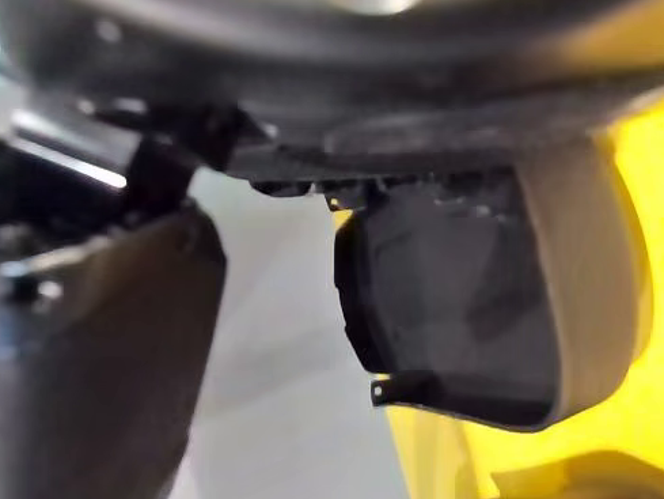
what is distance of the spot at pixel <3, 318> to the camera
39 millimeters
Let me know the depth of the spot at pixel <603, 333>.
125 millimeters
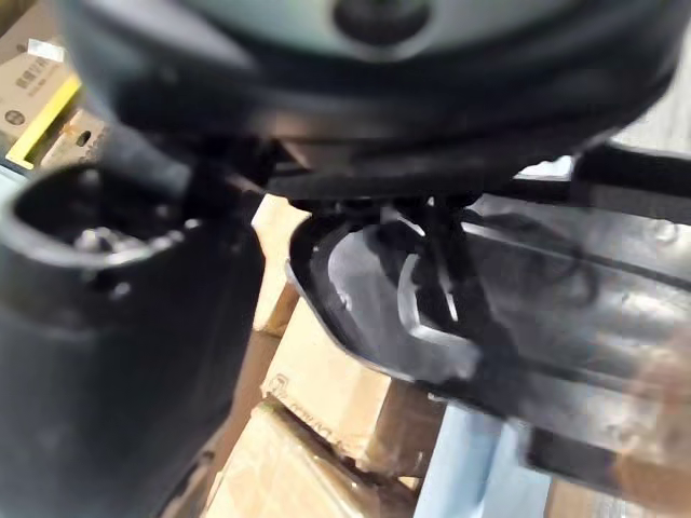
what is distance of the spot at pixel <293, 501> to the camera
210 millimeters
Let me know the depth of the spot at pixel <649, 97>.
50 millimeters
